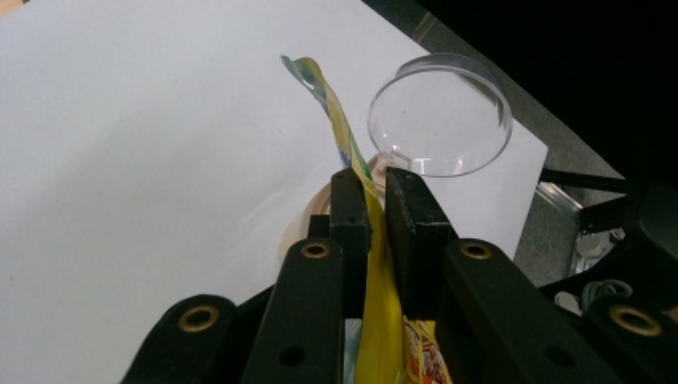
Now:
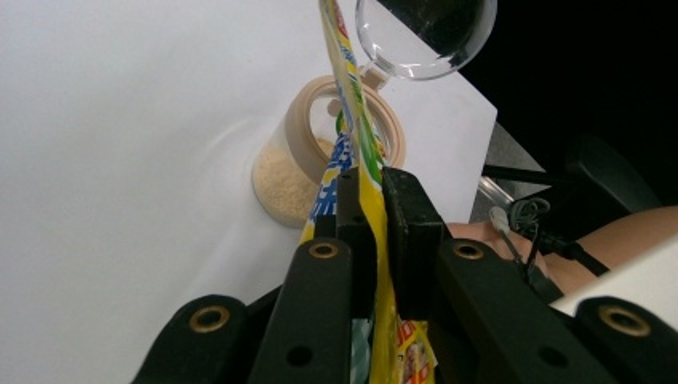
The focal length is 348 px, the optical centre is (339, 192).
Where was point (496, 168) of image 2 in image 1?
[559, 173]
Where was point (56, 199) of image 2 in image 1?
[112, 287]
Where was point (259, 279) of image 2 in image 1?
hidden
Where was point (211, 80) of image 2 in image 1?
[245, 156]
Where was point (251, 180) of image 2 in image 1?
[280, 254]
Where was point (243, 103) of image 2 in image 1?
[274, 175]
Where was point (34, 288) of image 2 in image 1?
[95, 370]
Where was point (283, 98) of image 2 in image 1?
[313, 165]
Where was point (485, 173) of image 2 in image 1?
[548, 179]
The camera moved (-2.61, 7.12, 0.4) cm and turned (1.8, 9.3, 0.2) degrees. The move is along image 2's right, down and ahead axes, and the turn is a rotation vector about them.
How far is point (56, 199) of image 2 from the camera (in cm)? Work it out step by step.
In image 1: (112, 287)
Lens distortion: small
Without the rotation = (112, 287) rotated by (-1.8, -9.3, -0.2) degrees = (18, 314)
Parallax in y = 314 - 199 = 115 px
Pixels from centre = 314 - 192 = 122 px
Depth = (focal length * move down - pixels from centre * move ahead) / parallax = (348 * 7.12 - 122 * 0.4) / 115 = (2477.76 - 48.8) / 115 = 2428.96 / 115 = 21.1 cm
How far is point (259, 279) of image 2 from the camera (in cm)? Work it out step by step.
In image 1: hidden, so can't triangulate
Depth ≈ 25.0 cm
